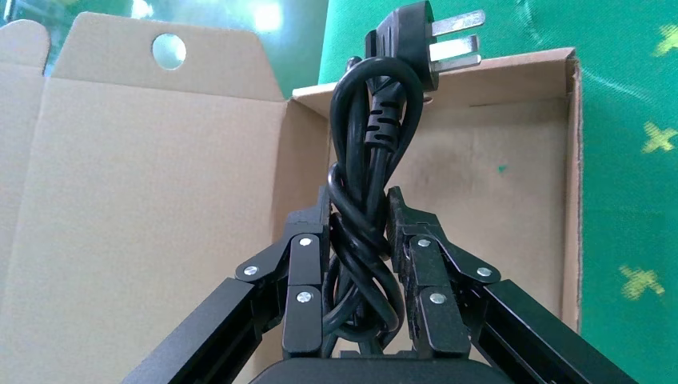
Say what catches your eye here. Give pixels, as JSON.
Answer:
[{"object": "data cable", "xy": [370, 172]}]

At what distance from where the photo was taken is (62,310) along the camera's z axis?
28.5cm

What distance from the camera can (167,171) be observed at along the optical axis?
0.289 metres

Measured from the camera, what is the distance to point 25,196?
11.51 inches

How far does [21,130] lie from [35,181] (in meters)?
0.045

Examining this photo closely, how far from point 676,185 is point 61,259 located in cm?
44.0

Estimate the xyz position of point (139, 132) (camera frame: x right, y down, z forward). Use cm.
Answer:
(-16.5, -5.1, 29.4)

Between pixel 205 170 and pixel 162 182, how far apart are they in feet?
0.123

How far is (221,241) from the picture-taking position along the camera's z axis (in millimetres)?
281

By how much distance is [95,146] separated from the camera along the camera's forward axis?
0.294m

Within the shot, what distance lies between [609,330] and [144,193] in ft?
1.164

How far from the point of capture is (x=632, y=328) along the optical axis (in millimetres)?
223

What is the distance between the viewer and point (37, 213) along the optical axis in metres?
0.291

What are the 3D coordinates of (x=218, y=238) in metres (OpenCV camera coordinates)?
(-0.095, 0.038, 0.281)

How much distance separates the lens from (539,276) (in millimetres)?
240
